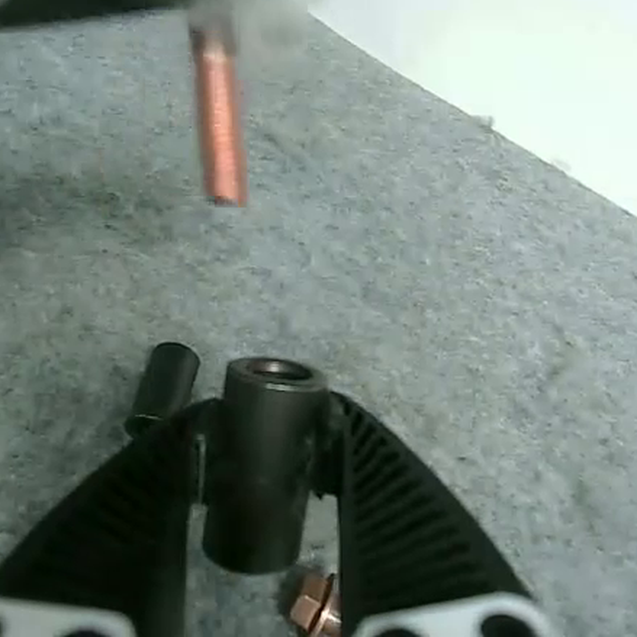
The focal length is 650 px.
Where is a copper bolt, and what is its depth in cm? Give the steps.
Pixel: (212, 45)
Opposite edges: (212, 31), (226, 204)
Size in pixels = sqrt((226 - 212)^2 + (204 - 31)^2) = 174 px
Actual size: about 3.4 cm
Distance = focal length * actual size / size in pixels = 650 * 3.4 / 174 = 12.7 cm
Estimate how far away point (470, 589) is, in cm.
8.0
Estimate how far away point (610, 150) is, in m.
0.420
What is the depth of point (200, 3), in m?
0.128
